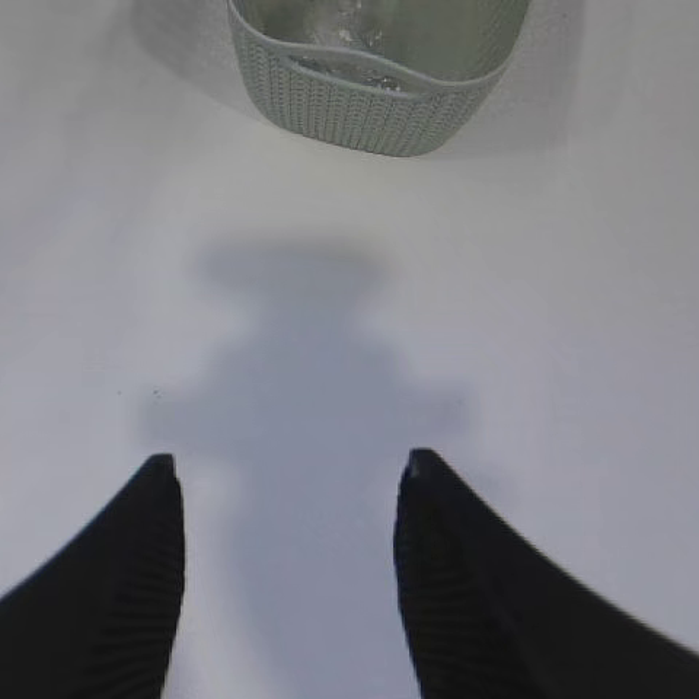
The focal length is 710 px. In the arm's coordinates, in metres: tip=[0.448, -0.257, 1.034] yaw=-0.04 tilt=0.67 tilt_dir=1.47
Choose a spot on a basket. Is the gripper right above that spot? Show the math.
Basket: pixel (393, 98)
Spot straight below the gripper: (253, 488)
Error right in the image ≈ 0.068 m
Error up in the image ≈ 0.189 m
Image right, in the arm's axes = (cos(yaw), sin(yaw)) = (cos(-0.04), sin(-0.04)) = (0.999, -0.040)
Image up, in the arm's axes = (-sin(yaw), cos(yaw)) = (0.040, 0.999)
Move = error right × image right + error up × image up = 0.068 × (0.999, -0.040) + 0.189 × (0.040, 0.999) = (0.075, 0.186) m
New position = tip + move = (0.448, -0.257) + (0.075, 0.186) = (0.523, -0.071) m
Length of the move = √(0.075² + 0.186²) = 0.201 m
Lined up (within 0.02 m)? 0.201 ≥ 0.02, so no
